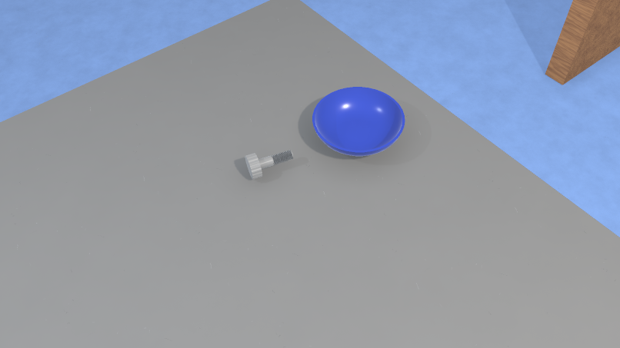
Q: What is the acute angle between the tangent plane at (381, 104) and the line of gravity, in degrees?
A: 35°.
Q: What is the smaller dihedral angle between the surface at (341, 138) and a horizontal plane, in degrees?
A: 0°.
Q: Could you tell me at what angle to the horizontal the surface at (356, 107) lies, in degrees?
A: 36°.
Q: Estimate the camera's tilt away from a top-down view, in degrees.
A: 40°.
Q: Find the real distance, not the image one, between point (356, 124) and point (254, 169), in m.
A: 0.148 metres.
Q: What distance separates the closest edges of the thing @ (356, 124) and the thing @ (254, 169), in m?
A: 0.036 metres.
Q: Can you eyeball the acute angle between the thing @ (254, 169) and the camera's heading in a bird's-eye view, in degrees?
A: 71°.
